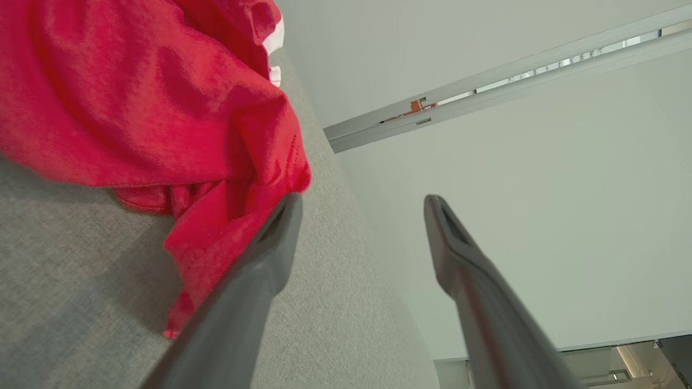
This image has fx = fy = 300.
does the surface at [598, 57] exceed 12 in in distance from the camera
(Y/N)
Y

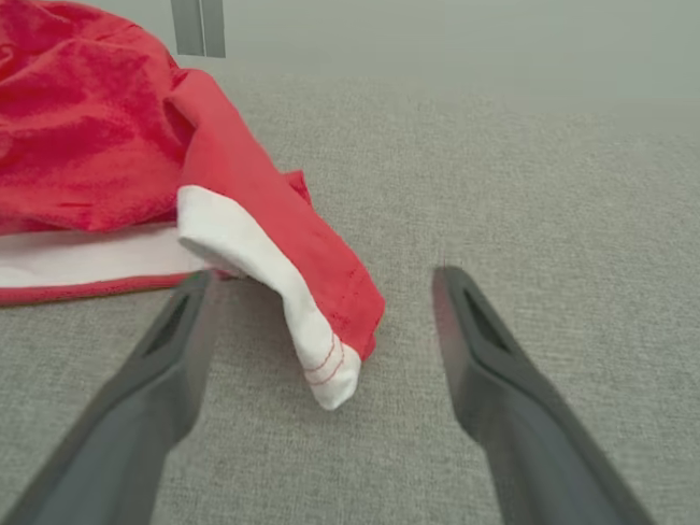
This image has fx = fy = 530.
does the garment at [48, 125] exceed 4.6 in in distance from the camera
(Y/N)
Y

